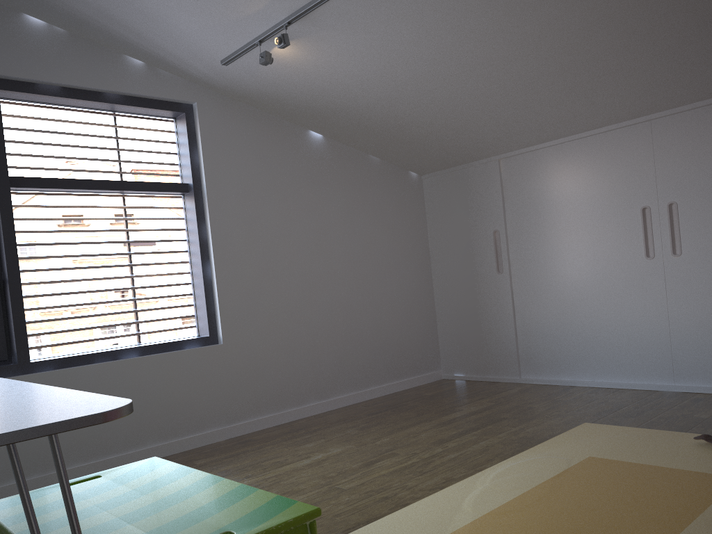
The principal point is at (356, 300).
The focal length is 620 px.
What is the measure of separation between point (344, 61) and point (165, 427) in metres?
2.35

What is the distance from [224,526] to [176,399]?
2555 millimetres

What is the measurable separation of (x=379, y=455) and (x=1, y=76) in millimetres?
2741

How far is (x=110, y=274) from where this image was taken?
3621mm

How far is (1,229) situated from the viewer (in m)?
3.14

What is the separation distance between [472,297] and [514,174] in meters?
1.02

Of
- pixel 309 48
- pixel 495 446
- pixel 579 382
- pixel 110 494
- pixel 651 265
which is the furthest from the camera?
pixel 579 382

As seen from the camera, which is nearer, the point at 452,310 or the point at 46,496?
the point at 46,496

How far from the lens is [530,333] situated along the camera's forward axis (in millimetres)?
4680

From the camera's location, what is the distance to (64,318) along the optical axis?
135 inches

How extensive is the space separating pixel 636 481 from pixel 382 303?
2.72 meters

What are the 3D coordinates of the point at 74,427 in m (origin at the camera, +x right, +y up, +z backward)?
(-0.34, -0.15, -0.75)

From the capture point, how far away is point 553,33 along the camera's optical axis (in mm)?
3077

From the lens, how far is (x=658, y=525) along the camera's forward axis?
2.00 metres

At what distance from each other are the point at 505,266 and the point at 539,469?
2.36 m

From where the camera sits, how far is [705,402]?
3.57 meters

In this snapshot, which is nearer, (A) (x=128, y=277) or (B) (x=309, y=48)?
(B) (x=309, y=48)

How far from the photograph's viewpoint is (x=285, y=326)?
4.24 meters

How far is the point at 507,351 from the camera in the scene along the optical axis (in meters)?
4.82

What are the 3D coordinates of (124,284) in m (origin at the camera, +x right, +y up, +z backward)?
(-1.38, 0.10, -3.68)

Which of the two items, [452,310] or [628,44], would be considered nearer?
[628,44]

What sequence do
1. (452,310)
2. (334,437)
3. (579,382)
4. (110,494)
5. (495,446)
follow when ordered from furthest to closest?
(452,310), (579,382), (334,437), (495,446), (110,494)

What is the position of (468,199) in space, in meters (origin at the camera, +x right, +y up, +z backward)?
(0.91, 0.82, -4.96)
